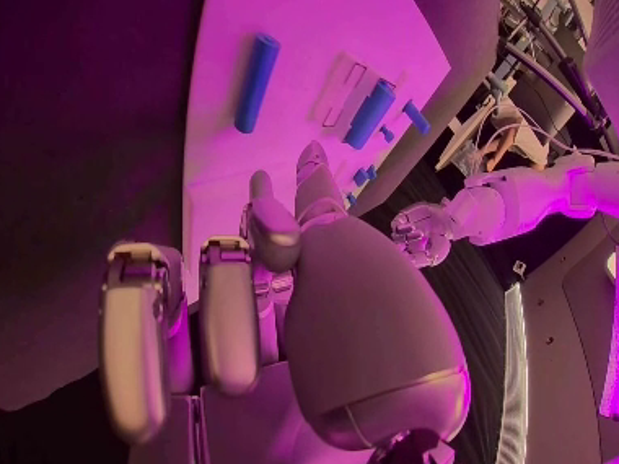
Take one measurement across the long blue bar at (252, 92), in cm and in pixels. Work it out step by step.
Actual size ≈ 5.0 cm
Endpoints: (241, 132), (269, 37)
Size in pixels = √((269 - 241)² + (132 - 37)²) = 99 px
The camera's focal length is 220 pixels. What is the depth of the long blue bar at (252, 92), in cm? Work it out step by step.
Distance from the camera = focal length · actual size / size in pixels = 220 · 5.0 / 99 = 11.1 cm
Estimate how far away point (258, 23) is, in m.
0.097
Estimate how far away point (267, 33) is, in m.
0.105
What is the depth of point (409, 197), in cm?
175.4
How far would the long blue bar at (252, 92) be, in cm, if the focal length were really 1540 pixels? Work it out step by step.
Distance from the camera = focal length · actual size / size in pixels = 1540 · 5.0 / 99 = 77.8 cm
